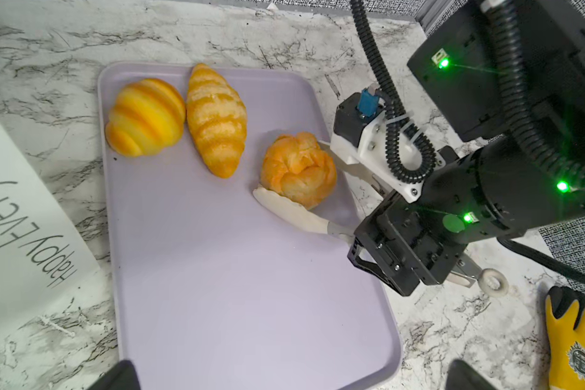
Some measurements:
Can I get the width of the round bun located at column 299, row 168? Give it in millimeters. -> Somewhere near 85 mm.
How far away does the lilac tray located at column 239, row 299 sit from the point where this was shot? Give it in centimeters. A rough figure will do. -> The lilac tray located at column 239, row 299 sits about 31 cm away.
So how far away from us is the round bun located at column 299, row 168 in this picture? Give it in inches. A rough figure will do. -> I'd estimate 14 in.
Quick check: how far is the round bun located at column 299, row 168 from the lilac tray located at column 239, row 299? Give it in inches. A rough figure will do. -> ~6 in
